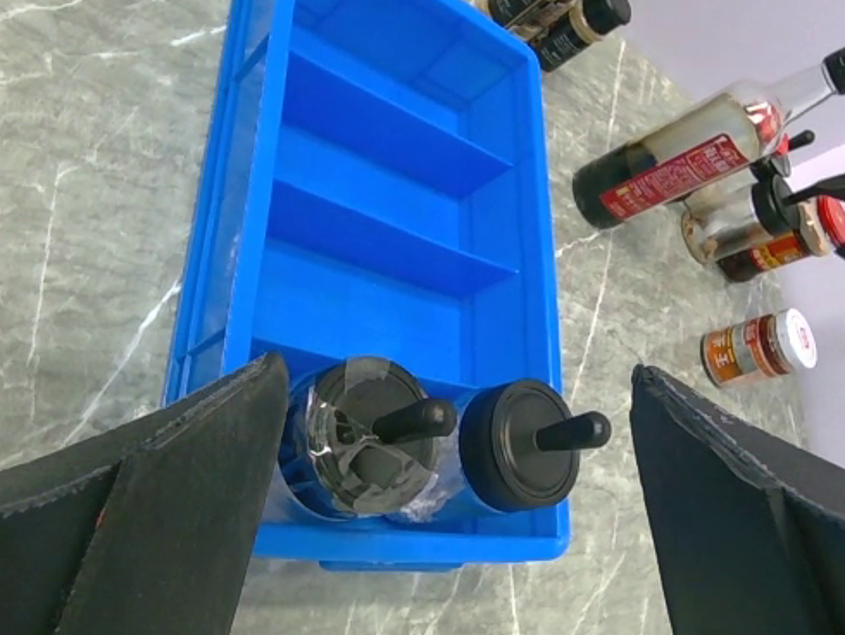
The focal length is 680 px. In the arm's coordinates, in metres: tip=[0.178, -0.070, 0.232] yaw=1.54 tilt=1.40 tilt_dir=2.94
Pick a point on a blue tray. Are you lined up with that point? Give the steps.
Blue tray: at (414, 192)
Where the gripper would land if lowered vertically: (116, 494)
Gap right in the image ~ 0.144 m
Gap up in the image ~ 0.226 m
Image right, in the arm's axes = (cos(yaw), sin(yaw)) = (cos(1.54), sin(1.54)) = (0.031, 1.000)
Image up, in the arm's axes = (-sin(yaw), cos(yaw)) = (-1.000, 0.031)
Move = gap right * image right + gap up * image up = 0.144 * (0.031, 1.000) + 0.226 * (-1.000, 0.031) = (-0.222, 0.151) m
Target = tip + move = (0.178, -0.070) + (-0.222, 0.151) = (-0.044, 0.081) m
Length of the move = sqrt((-0.222)**2 + 0.151**2) = 0.268 m
Lined up (within 0.02 m)? 0.268 >= 0.02, so no
